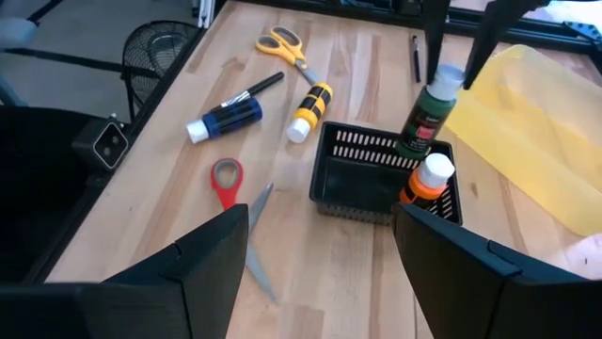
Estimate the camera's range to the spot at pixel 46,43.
It's about 1.848 meters away.
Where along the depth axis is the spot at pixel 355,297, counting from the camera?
About 0.305 meters.
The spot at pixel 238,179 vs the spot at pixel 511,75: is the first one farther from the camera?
no
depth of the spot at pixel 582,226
0.347 meters from the camera.
